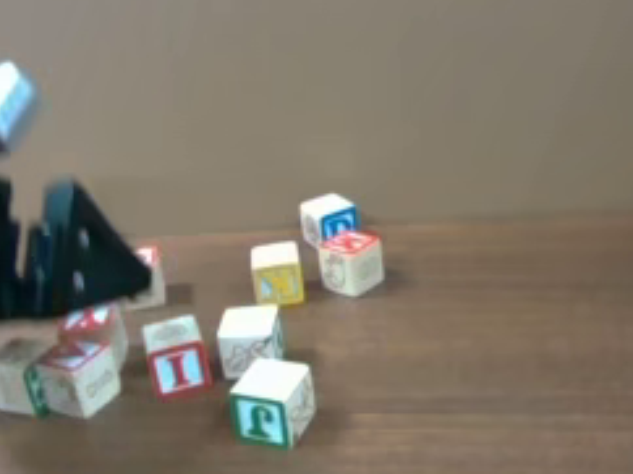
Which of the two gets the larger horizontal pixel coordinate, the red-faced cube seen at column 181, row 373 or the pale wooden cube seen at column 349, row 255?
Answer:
the pale wooden cube
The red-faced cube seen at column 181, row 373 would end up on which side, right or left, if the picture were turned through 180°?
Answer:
right
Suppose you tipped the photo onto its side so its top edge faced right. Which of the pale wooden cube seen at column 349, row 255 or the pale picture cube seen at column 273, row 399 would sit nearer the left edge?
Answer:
the pale picture cube
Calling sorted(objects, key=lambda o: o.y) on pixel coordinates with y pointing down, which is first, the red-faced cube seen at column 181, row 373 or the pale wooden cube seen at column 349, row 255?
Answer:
the pale wooden cube
